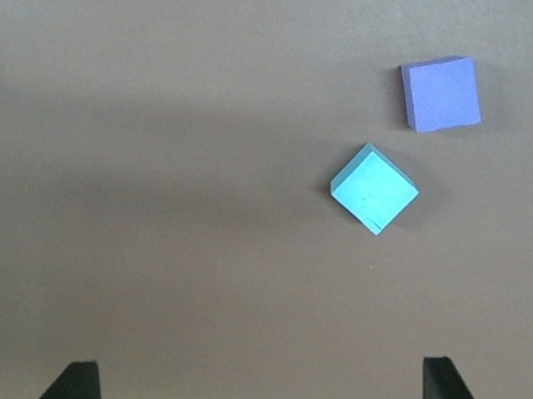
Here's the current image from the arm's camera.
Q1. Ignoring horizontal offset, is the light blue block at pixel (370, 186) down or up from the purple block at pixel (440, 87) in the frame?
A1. down

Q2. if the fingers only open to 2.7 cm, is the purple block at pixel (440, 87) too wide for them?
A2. yes

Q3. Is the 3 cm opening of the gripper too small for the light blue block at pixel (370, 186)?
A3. yes

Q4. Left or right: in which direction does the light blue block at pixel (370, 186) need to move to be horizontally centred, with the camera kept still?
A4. left

